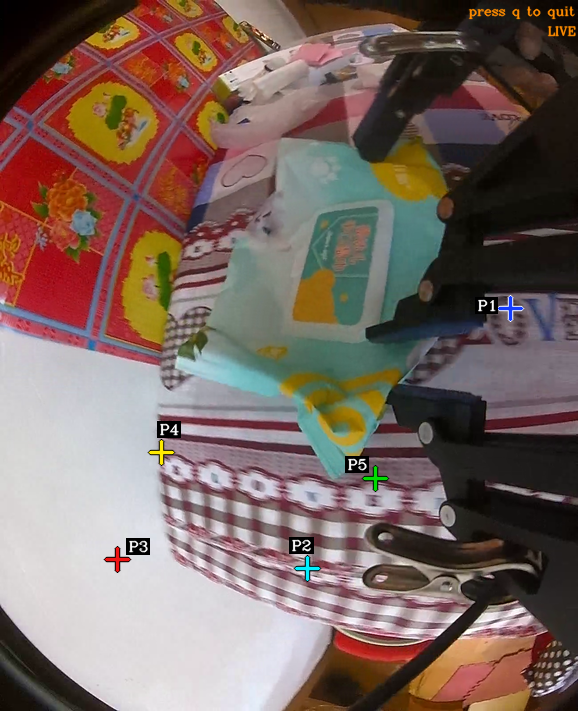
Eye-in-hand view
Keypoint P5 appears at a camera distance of 14.1 centimetres.
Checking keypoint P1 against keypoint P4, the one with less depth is keypoint P1.
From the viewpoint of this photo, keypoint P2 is 14.6 centimetres away.
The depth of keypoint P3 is 14.8 centimetres.
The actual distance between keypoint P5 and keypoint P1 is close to 12.8 centimetres.
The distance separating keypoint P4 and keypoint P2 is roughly 15.2 centimetres.
